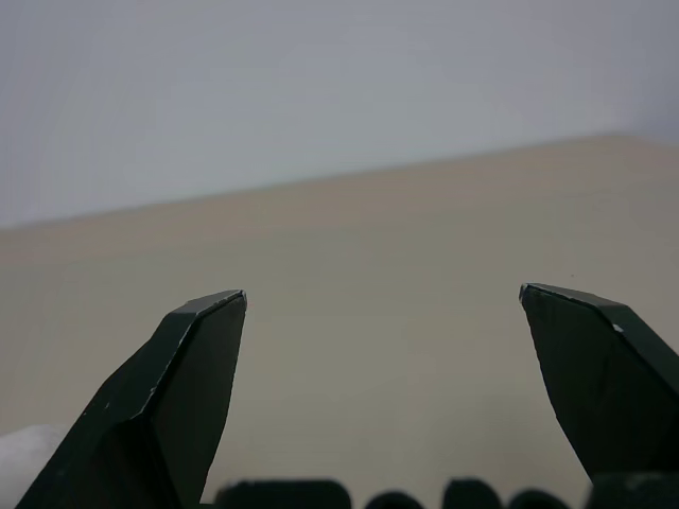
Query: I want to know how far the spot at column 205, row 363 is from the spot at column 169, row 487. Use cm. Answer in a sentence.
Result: The 3D distance between the spot at column 205, row 363 and the spot at column 169, row 487 comes to 2.0 cm.
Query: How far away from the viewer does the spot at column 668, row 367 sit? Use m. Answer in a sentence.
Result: In camera coordinates, the spot at column 668, row 367 has a depth of 0.062 m.
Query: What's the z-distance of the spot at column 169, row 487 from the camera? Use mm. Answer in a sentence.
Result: The depth of the spot at column 169, row 487 is 63 mm.
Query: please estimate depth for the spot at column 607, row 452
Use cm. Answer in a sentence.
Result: Measured from the camera, the spot at column 607, row 452 is 7.2 cm away.
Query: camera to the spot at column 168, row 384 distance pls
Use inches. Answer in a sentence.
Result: From the lens, the spot at column 168, row 384 is about 2.5 in away.
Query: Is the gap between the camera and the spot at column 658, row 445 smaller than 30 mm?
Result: No
